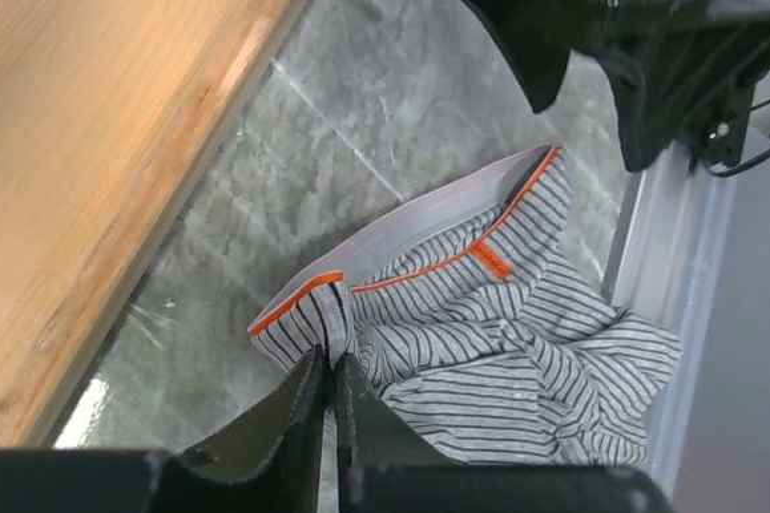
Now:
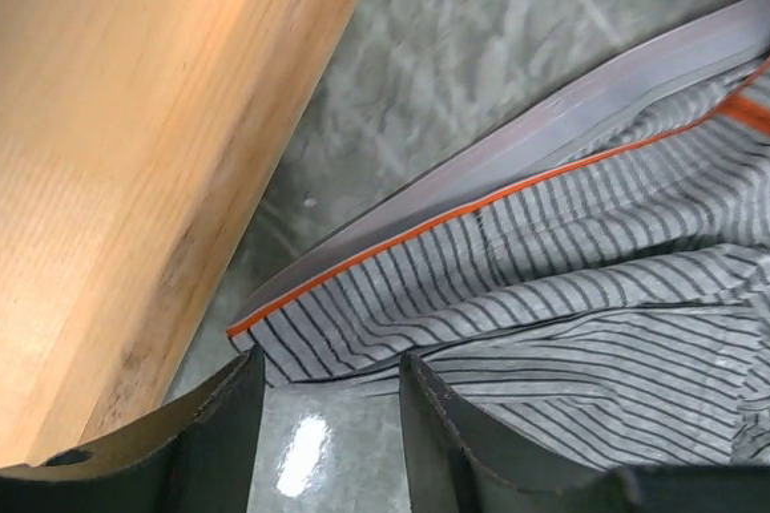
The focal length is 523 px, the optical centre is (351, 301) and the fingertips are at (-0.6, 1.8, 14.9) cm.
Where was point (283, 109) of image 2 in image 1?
[134, 229]
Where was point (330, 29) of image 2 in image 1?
[168, 181]
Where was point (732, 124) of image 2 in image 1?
[476, 263]
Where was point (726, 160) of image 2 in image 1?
[471, 290]
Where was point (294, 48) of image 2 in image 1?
[143, 192]
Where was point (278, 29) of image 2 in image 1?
[133, 181]
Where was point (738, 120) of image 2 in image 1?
[480, 261]
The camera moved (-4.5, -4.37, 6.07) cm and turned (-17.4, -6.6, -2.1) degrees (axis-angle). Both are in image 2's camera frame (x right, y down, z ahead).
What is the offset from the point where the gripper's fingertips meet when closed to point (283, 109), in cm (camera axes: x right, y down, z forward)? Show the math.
In image 1: (134, 229)
Lens distortion: small
Without the rotation = (134, 229) rotated by (17.4, 6.6, 2.1) degrees = (191, 54)
Parallax in x = 191 - 283 = -92 px
Pixels from centre = 191 - 351 = -160 px
Depth = (focal length · move right - pixels from centre · move ahead) / parallax = (523 · (-4.5) - (-160) · 6.07) / (-92) = (-2353.5 - (-971.2)) / (-92) = -1382.3 / (-92) = 15.0 cm
Right of the camera = (x - centre x) · depth / focal length = (283 - 351) · 15.0 / 523 = -2.0 cm
Down from the camera = (y - centre y) · depth / focal length = (109 - 301) · 15.0 / 523 = -5.5 cm
Offset = (right, down, depth) - fingertips = (-2.0, -5.5, 15.0) - (-0.6, 1.8, 14.9) = (-1.4, -7.3, 0.1) cm
If I closed now, would that point be between the fingertips? no
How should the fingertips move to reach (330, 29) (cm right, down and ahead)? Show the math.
In image 1: (168, 181)
Lens distortion: small
Without the rotation = (168, 181) rotated by (17.4, 6.6, 2.1) degrees = (223, -4)
Parallax in x = 223 - 330 = -107 px
Pixels from centre = 223 - 351 = -128 px
Depth = (focal length · move right - pixels from centre · move ahead) / parallax = (523 · (-4.5) - (-128) · 6.07) / (-107) = (-2353.5 - (-776.96)) / (-107) = -1576.54 / (-107) = 14.7 cm
Right of the camera = (x - centre x) · depth / focal length = (330 - 351) · 14.7 / 523 = -0.6 cm
Down from the camera = (y - centre y) · depth / focal length = (29 - 301) · 14.7 / 523 = -7.6 cm
Offset = (right, down, depth) - fingertips = (-0.6, -7.6, 14.7) - (-0.6, 1.8, 14.9) = (0.0, -9.4, -0.2) cm
If I closed now, would that point be between the fingertips? no
